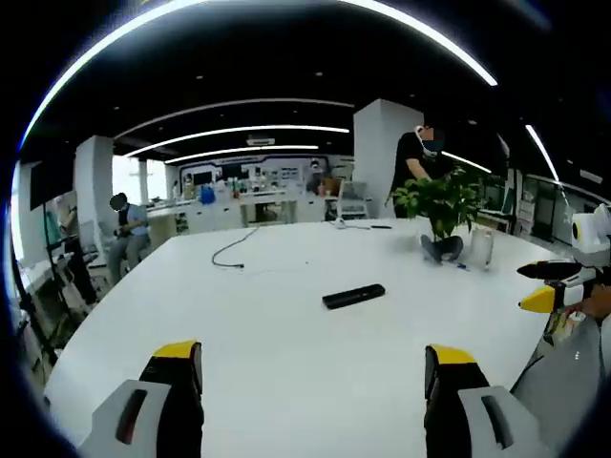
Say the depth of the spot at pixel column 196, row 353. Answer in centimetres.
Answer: I'd estimate 8.2 cm.
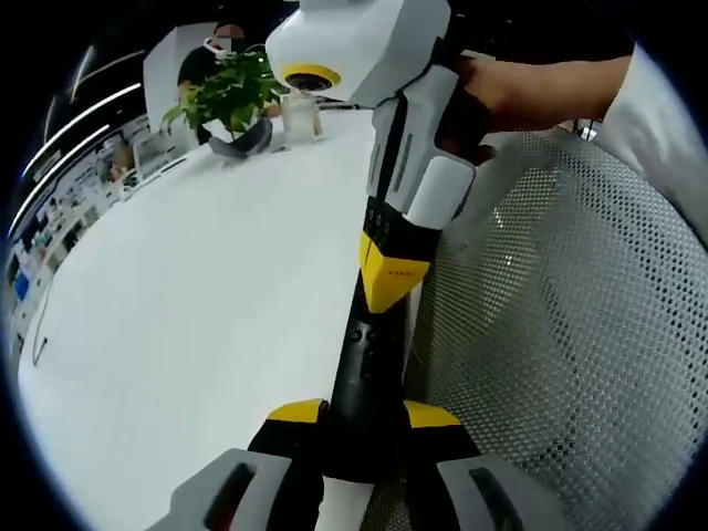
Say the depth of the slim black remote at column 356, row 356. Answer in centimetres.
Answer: I'd estimate 12.2 cm.
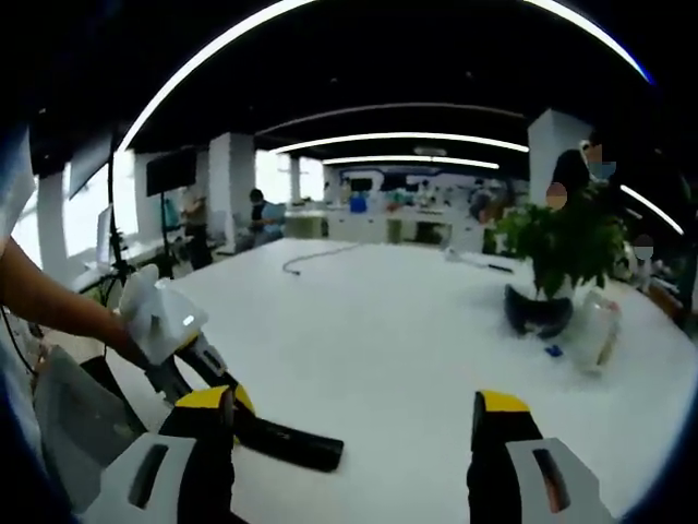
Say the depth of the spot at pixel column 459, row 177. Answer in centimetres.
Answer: I'd estimate 474.1 cm.
